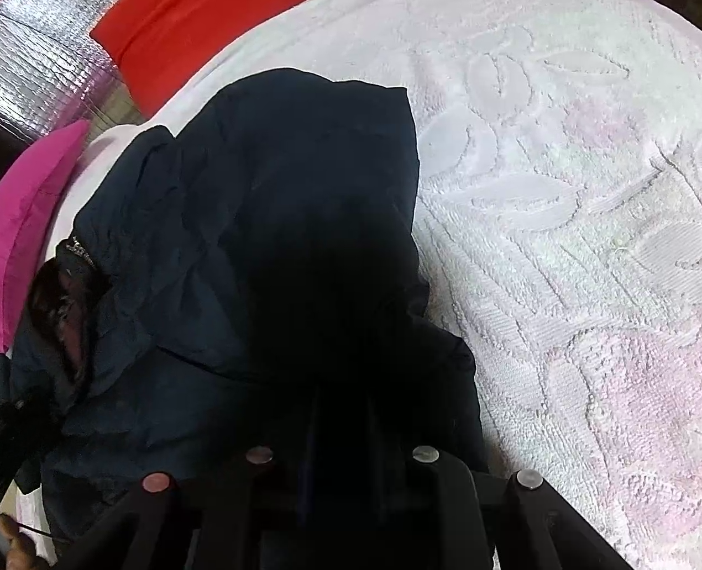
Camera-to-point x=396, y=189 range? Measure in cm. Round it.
Around 15 centimetres.
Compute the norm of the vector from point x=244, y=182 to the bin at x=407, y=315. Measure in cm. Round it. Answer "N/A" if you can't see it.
N/A
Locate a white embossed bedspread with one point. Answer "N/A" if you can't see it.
x=609, y=244
